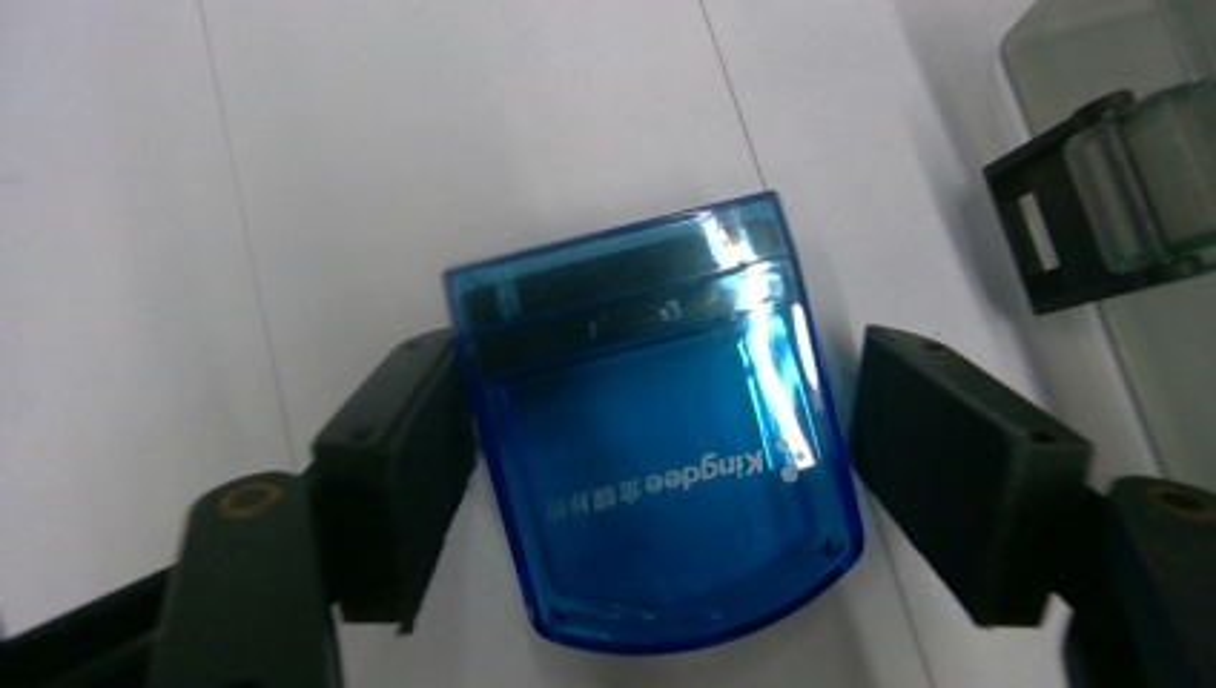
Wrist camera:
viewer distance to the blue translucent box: 85 millimetres
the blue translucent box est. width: 48 millimetres
